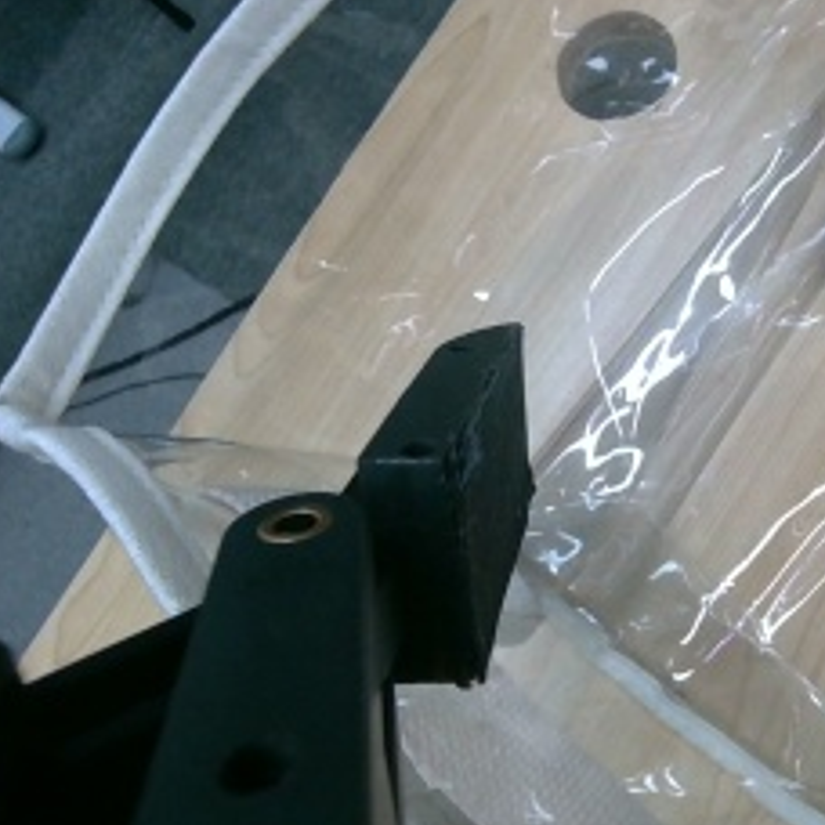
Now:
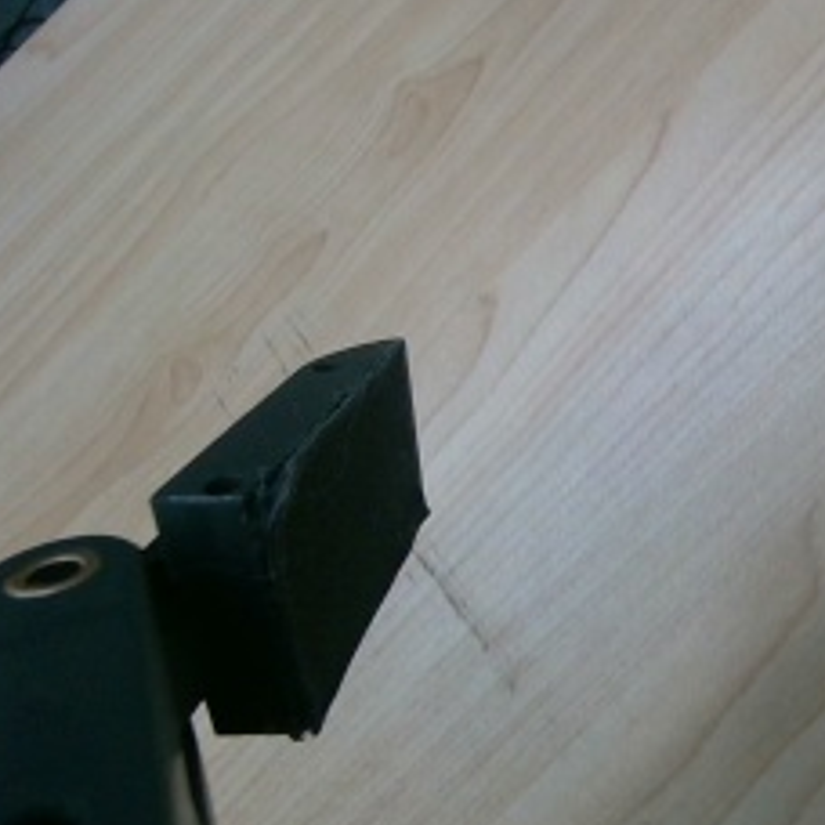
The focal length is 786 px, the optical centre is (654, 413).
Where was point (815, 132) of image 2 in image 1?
out of view
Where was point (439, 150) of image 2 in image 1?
out of view
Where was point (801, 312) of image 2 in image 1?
out of view
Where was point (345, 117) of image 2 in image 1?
out of view
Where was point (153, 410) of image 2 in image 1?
out of view
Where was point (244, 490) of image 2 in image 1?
on the gripper
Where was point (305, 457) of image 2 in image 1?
on the gripper
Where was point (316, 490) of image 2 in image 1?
on the gripper
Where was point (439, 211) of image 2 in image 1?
out of view
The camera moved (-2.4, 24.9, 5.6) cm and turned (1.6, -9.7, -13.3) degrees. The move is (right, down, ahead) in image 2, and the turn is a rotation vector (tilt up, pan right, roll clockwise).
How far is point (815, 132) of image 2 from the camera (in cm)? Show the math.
Match in image 1: out of view, so can't triangulate
Depth ≈ 18.5 cm
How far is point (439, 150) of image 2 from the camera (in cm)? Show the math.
Match in image 1: out of view, so can't triangulate
Depth ≈ 21.9 cm
